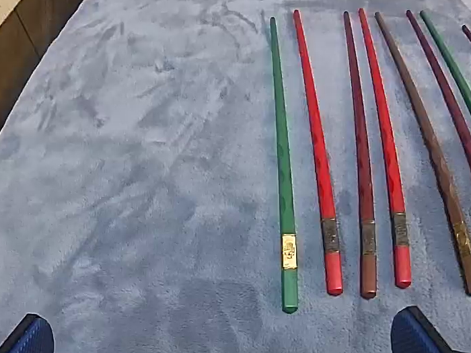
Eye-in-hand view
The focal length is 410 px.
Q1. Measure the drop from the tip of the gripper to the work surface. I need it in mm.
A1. 64 millimetres

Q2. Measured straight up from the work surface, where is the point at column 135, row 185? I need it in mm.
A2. 0 millimetres

